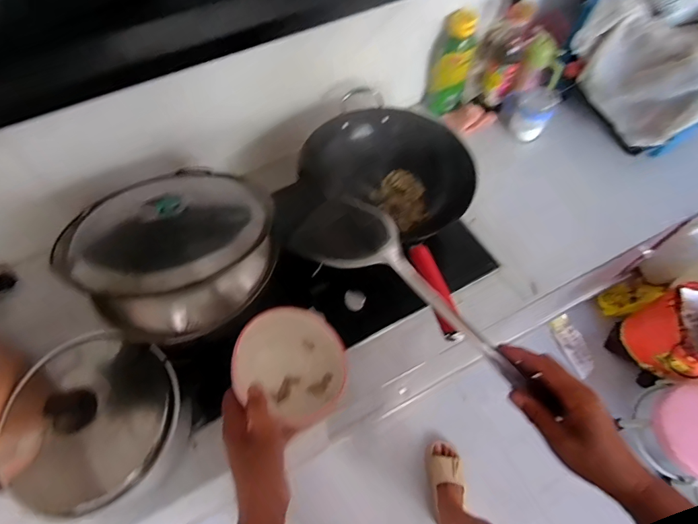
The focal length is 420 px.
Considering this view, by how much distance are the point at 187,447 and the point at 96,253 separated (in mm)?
358

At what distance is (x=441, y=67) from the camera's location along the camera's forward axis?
1016 millimetres

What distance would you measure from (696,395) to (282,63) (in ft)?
4.61

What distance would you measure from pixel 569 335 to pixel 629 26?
100.7 centimetres

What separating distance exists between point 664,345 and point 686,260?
355 mm

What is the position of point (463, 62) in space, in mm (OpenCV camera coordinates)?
(260, -459, 982)

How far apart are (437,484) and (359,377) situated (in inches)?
15.44

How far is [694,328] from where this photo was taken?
137.0 cm

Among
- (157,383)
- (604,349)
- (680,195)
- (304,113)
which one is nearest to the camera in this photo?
(157,383)

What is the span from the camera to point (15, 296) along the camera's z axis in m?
0.88

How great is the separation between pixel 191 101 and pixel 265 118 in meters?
0.16

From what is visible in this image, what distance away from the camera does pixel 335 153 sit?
0.86 metres

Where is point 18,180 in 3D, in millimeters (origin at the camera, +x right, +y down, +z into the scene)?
(-601, -149, 725)

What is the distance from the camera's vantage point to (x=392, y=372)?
1414mm

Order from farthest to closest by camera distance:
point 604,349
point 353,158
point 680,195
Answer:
point 604,349, point 680,195, point 353,158

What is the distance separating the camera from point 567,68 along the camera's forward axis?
1.03 metres

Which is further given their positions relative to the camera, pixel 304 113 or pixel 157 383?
pixel 304 113

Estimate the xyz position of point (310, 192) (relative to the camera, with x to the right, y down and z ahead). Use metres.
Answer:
(-0.072, -0.127, 0.761)

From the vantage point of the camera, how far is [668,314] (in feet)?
4.33

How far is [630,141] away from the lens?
1.01 metres

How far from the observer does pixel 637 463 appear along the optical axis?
417 mm

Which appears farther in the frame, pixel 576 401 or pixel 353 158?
pixel 353 158

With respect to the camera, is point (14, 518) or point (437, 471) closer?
point (14, 518)
